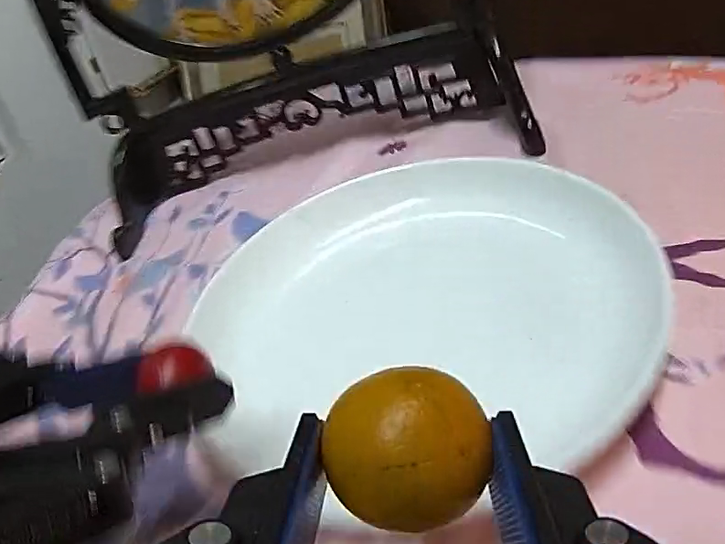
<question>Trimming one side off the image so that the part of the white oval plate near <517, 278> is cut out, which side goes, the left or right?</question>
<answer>Right.</answer>
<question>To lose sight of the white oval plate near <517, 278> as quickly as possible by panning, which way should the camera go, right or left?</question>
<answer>Left.</answer>
